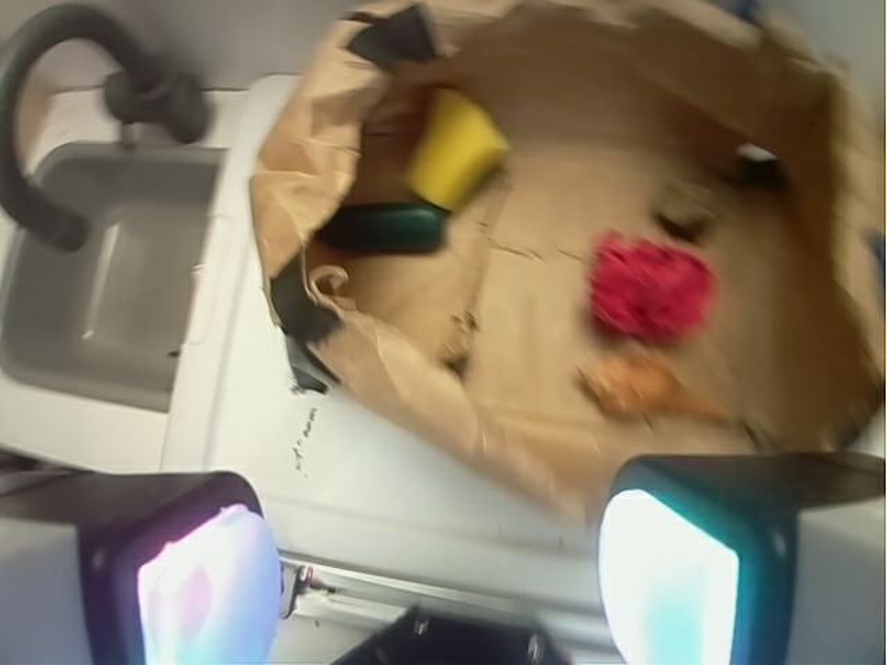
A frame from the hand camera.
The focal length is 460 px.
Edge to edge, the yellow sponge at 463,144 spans 3.9cm.
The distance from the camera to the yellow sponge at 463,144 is 23.6cm.
